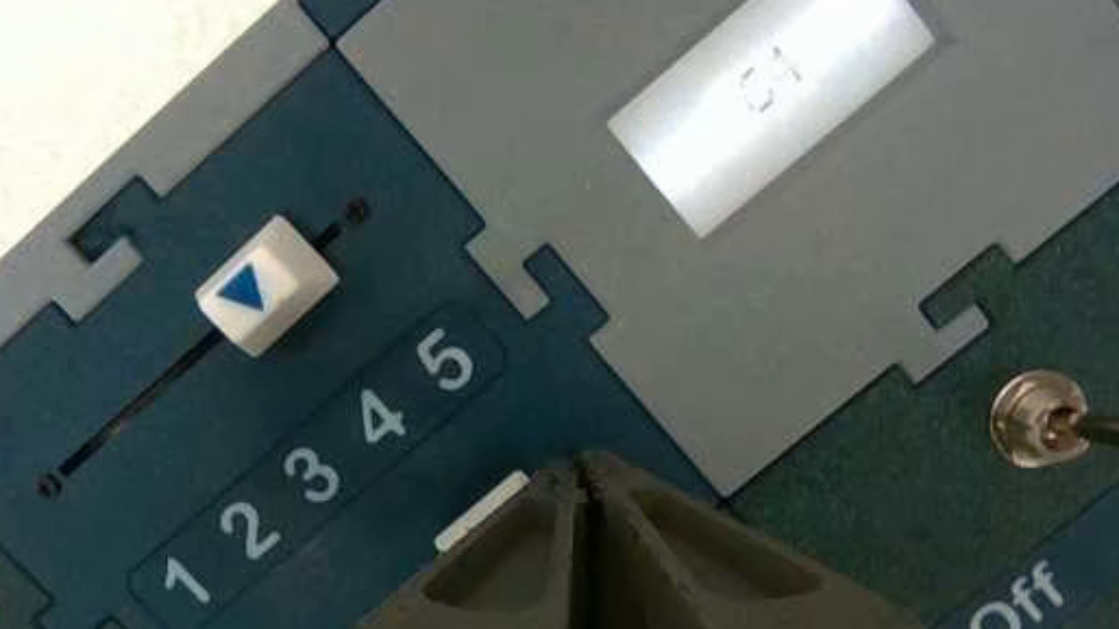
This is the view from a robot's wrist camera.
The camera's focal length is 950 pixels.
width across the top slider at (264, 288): 0.019 m.
